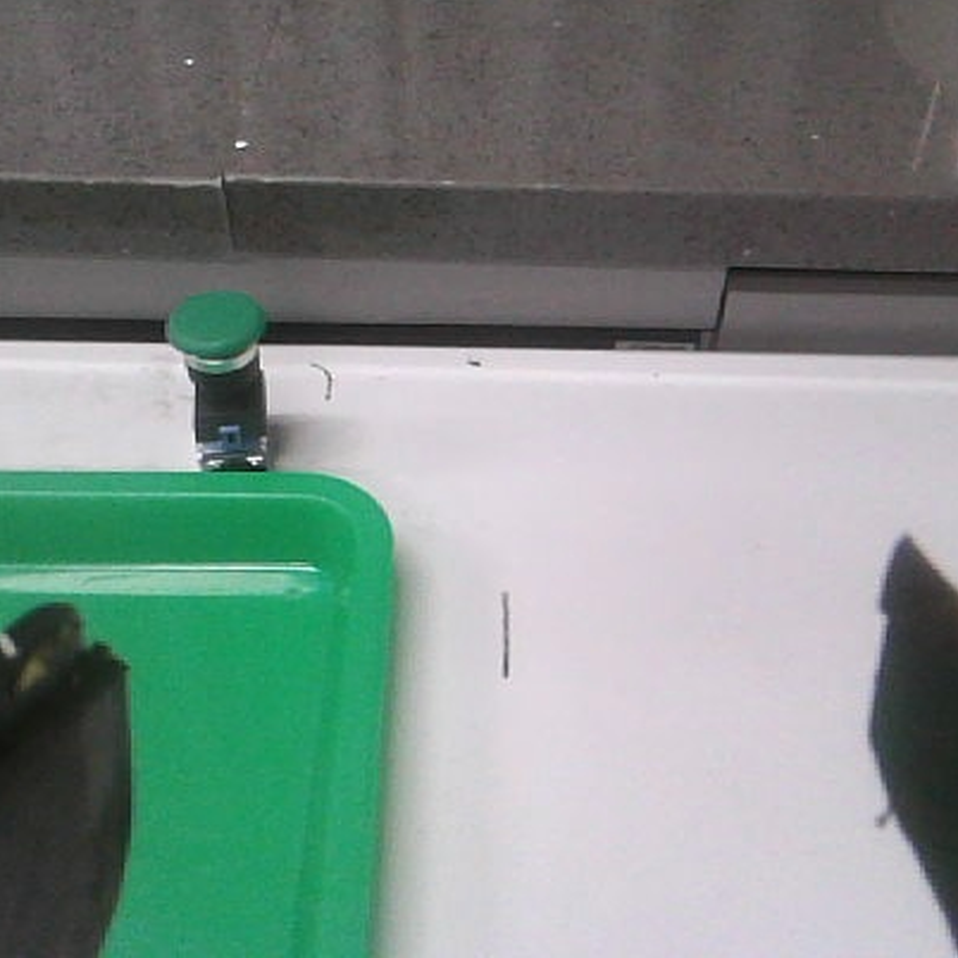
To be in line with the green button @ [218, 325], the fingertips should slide 102 millimetres left.
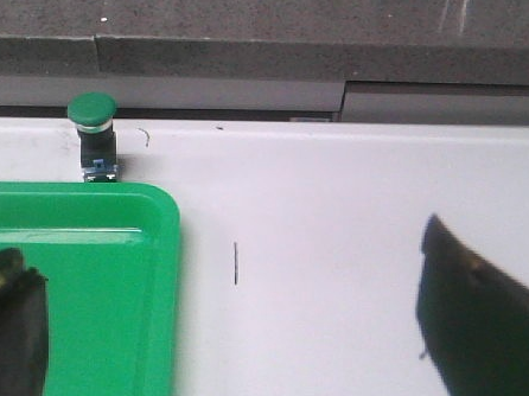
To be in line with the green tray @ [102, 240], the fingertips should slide 92 millimetres left.
